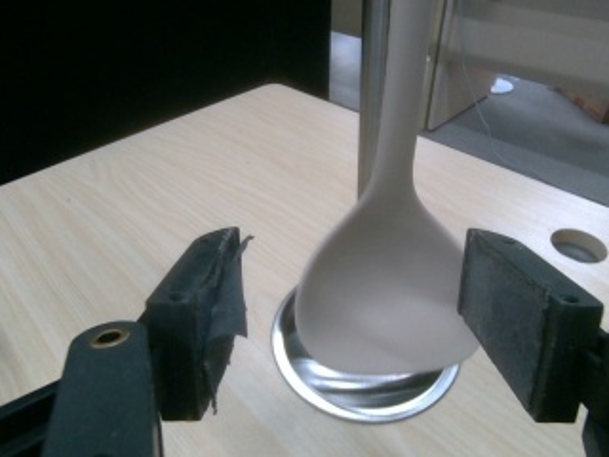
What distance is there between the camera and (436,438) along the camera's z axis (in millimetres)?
261

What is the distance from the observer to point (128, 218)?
17.54 inches

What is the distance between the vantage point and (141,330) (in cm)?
6.7

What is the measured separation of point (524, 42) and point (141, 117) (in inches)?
52.53

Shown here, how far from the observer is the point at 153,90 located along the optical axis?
1.053 meters

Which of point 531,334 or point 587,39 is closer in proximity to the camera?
point 531,334

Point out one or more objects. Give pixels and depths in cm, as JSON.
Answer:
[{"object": "blurred spoon bowl", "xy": [381, 294], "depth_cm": 18.9}]

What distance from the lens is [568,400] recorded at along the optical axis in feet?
0.234

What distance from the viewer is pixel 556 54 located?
1.421 metres

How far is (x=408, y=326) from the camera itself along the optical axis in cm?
18.7

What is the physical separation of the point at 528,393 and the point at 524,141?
81.01 inches

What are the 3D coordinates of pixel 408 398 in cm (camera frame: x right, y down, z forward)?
(7.1, 11.6, 27.9)

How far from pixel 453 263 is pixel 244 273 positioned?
0.755ft

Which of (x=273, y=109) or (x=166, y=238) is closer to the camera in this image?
(x=166, y=238)

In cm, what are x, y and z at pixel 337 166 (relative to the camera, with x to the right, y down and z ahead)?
(4.1, -7.6, 50.7)

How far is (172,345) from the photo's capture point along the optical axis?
0.071m

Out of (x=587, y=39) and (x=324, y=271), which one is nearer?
(x=324, y=271)

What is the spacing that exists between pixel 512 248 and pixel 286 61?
1386mm
